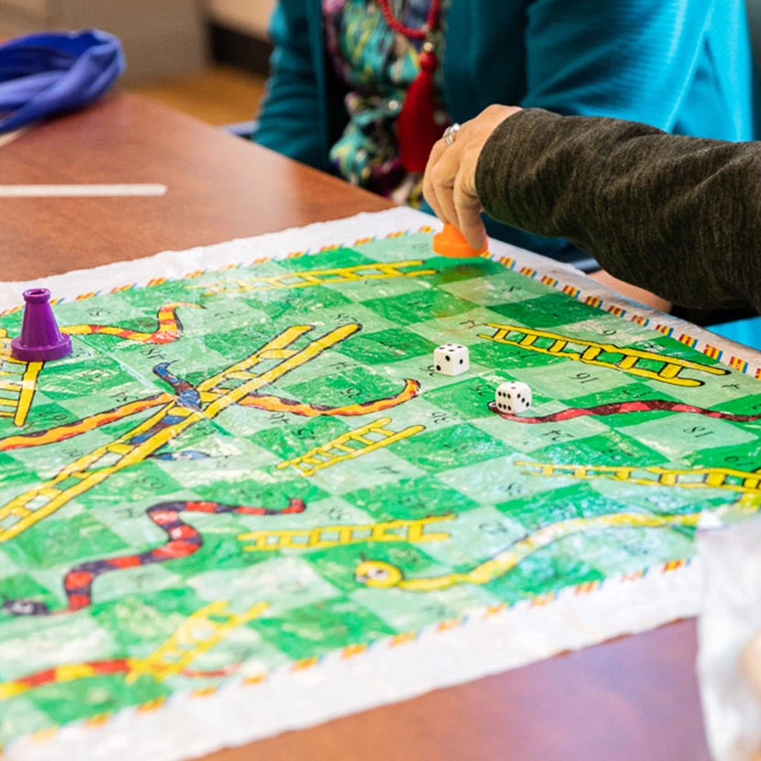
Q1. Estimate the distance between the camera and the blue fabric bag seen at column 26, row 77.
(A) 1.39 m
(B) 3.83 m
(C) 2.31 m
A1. C

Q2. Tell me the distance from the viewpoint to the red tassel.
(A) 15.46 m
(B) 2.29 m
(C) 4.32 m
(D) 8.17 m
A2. B

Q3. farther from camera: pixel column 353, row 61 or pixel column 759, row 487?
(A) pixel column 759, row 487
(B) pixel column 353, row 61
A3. B

